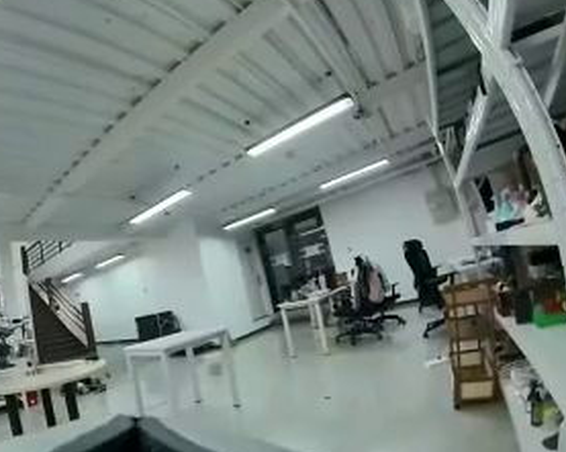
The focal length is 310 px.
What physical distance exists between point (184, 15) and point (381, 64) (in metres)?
2.273

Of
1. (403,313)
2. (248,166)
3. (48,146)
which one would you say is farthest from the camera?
(403,313)

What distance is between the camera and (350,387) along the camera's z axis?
2760 mm

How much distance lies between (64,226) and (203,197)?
2.435m

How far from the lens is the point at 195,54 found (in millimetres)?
2225

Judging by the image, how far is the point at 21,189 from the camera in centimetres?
285.0

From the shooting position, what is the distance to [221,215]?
19.390 feet

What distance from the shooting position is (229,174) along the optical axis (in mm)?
4864

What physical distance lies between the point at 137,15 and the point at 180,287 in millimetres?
4401

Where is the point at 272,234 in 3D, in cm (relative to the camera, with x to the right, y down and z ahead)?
(-18.5, 15.2, 604.9)

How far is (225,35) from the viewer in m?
2.122

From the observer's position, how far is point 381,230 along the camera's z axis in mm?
6204

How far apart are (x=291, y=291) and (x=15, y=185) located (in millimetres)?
4198

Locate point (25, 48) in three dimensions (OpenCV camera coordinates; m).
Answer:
(-1.527, -1.289, 1.422)

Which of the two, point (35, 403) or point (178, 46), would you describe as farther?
point (35, 403)

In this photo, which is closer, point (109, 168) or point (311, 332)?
point (109, 168)

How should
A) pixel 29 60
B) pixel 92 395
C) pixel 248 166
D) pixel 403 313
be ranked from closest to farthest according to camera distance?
1. pixel 29 60
2. pixel 92 395
3. pixel 248 166
4. pixel 403 313

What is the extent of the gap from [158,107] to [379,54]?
2298 mm

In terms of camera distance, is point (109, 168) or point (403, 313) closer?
point (109, 168)

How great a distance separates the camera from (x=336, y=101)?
3.072m

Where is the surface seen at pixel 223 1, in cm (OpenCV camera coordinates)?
(-26.8, -155.5, 194.4)

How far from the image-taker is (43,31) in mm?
1415

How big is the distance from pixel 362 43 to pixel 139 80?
2.099 meters
